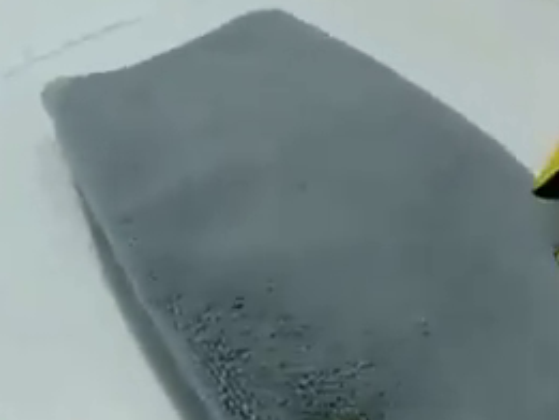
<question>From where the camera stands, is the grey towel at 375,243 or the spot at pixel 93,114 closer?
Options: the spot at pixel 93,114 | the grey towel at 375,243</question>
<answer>the grey towel at 375,243</answer>
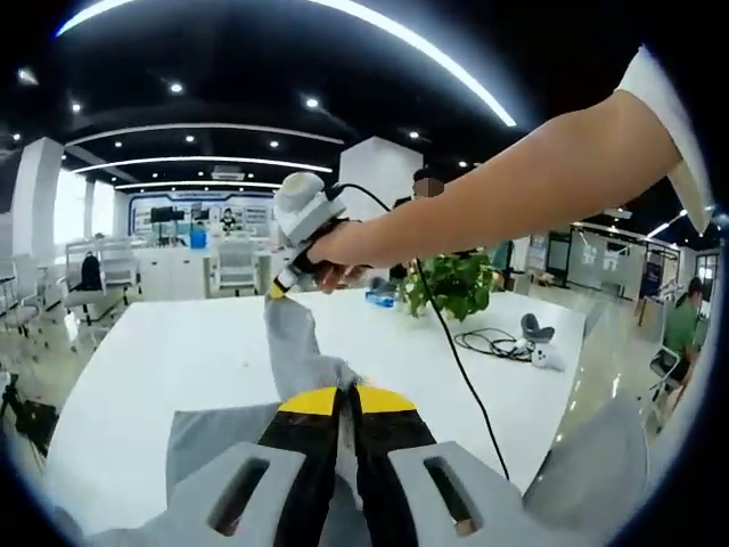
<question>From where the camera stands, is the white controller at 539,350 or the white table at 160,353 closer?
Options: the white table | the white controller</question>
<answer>the white table</answer>
